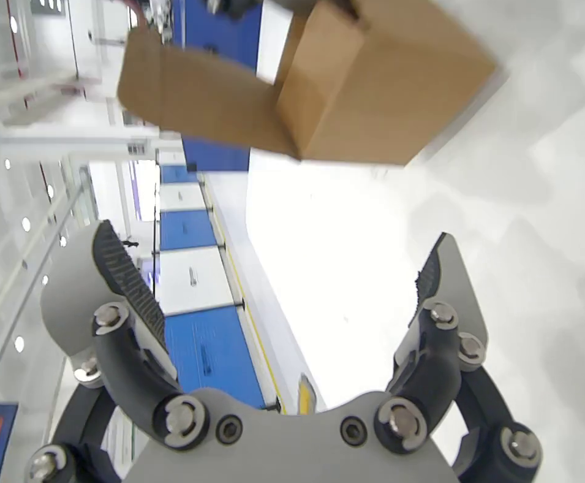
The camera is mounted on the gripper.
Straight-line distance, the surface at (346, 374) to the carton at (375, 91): 301 millimetres.
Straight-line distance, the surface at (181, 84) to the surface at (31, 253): 7264 millimetres.
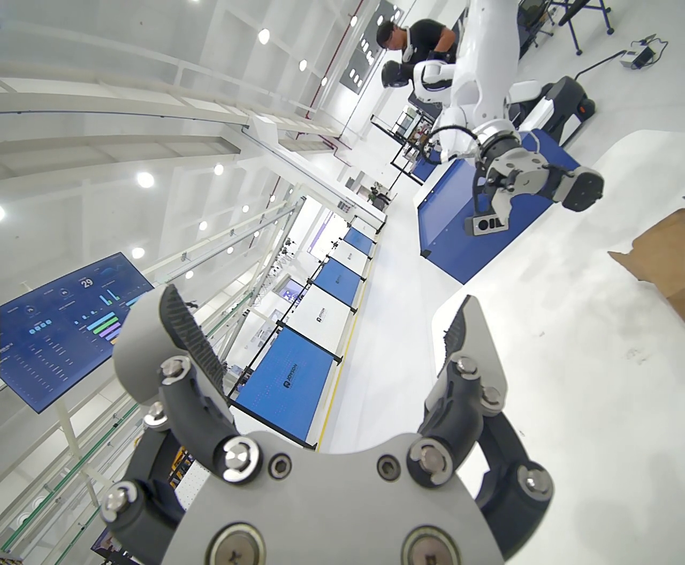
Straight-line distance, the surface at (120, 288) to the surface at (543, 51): 6989 millimetres.
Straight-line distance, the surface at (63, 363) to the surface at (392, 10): 10311 millimetres.
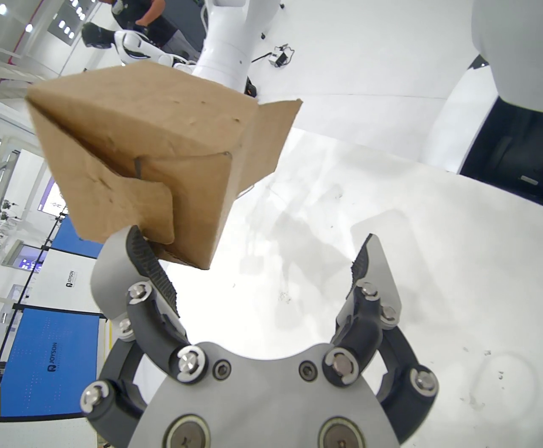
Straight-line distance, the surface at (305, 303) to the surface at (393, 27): 2003 millimetres.
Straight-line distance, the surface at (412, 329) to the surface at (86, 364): 3462 millimetres.
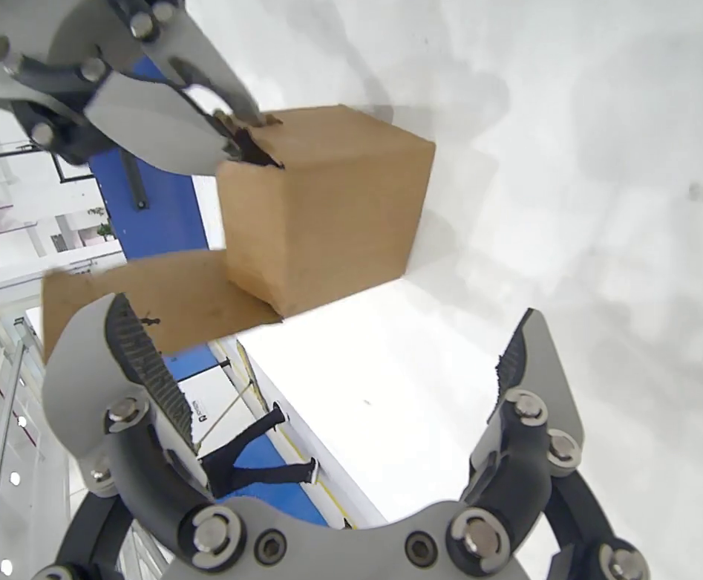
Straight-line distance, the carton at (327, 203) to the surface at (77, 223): 9748 millimetres.
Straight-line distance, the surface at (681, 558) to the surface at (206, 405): 4445 millimetres.
